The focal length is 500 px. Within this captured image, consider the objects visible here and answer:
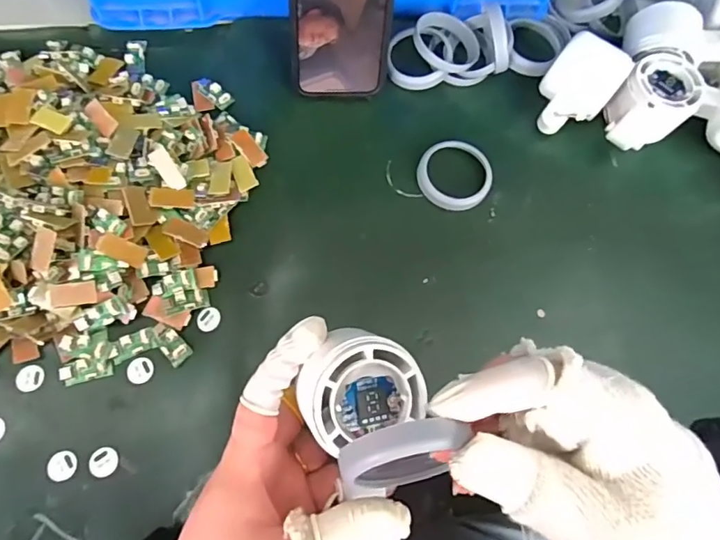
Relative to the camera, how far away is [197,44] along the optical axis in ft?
1.407

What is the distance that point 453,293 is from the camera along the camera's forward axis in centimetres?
37.9

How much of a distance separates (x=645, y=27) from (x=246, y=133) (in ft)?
1.148

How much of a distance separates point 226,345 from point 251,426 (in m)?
0.114

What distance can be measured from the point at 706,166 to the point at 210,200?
41.7 centimetres

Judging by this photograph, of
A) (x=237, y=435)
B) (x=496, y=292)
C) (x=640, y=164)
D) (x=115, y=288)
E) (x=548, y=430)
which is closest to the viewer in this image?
(x=548, y=430)

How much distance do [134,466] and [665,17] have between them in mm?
522

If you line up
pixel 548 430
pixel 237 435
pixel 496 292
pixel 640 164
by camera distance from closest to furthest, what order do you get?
pixel 548 430
pixel 237 435
pixel 496 292
pixel 640 164

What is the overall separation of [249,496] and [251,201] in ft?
0.697

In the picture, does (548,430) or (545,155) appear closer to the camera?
(548,430)

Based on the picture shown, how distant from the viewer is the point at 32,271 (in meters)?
0.336

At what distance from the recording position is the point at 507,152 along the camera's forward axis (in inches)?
16.79

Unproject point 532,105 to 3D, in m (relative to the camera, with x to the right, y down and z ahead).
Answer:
(0.151, -0.144, 0.431)

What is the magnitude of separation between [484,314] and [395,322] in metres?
0.067

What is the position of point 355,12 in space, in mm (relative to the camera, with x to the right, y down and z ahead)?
(-3, -196, 365)

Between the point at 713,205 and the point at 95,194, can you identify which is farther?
the point at 713,205

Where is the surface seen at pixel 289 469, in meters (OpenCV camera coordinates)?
(-0.037, 0.103, 0.270)

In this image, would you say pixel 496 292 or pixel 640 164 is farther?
pixel 640 164

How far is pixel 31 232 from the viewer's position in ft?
1.097

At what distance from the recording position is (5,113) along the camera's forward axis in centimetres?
36.0

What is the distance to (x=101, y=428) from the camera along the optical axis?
330 mm

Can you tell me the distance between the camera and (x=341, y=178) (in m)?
0.391

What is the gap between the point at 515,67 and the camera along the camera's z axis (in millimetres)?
421
